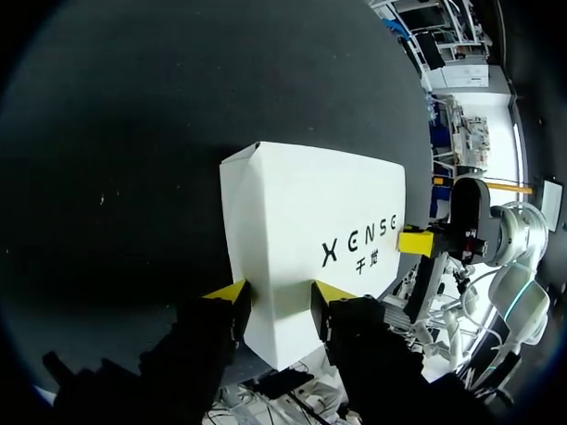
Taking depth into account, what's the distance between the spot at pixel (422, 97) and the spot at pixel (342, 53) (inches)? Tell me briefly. Approximately 20.6 inches.
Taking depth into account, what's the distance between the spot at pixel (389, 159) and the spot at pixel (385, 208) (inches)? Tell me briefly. Approximately 4.9 inches.
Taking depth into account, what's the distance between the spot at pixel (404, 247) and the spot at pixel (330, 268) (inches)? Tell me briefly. Approximately 6.2 inches.
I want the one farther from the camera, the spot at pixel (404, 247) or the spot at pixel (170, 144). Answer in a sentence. The farther one is the spot at pixel (404, 247).
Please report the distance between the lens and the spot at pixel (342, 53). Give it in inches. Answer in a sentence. It's about 6.7 inches away.
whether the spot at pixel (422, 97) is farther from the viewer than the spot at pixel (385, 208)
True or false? True.
